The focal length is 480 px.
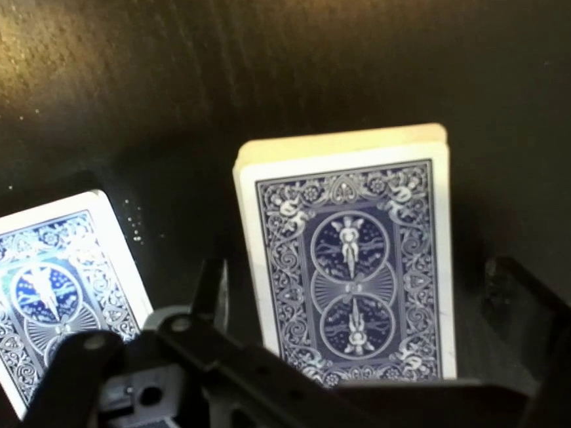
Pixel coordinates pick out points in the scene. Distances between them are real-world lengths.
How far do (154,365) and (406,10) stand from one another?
4.83 inches

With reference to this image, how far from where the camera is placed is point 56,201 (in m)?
0.159

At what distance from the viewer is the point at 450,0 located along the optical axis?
14.6 centimetres

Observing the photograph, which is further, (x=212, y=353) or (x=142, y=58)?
(x=142, y=58)

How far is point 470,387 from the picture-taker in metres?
0.096

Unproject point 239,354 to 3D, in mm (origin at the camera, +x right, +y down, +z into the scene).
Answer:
(-9, 28, 95)

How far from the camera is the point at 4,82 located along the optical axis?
0.149m

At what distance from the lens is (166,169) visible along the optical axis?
0.518 feet

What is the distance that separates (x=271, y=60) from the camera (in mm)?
149

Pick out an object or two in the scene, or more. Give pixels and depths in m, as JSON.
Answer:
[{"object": "face-down deck", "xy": [354, 261], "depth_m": 0.156}]

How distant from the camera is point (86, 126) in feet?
0.504

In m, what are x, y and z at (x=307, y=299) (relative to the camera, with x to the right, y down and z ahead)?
(0.007, 0.029, 0.161)

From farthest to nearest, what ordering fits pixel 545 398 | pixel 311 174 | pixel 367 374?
pixel 367 374 > pixel 311 174 > pixel 545 398

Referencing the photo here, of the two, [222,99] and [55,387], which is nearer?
[55,387]

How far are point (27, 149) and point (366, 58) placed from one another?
0.113 metres

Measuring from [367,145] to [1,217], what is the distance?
0.124m

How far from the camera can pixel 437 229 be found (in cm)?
15.2

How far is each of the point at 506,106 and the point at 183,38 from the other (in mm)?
103
